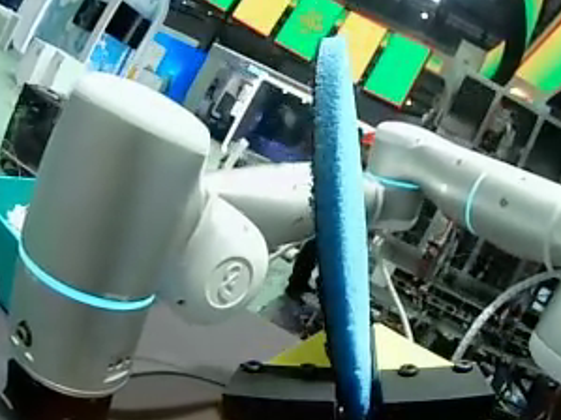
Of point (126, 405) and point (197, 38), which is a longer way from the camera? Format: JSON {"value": "point (197, 38)"}
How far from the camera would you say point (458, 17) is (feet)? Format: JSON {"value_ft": 19.4}
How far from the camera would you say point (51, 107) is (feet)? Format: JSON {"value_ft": 7.8}
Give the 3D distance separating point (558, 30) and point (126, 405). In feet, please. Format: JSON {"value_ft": 19.4}
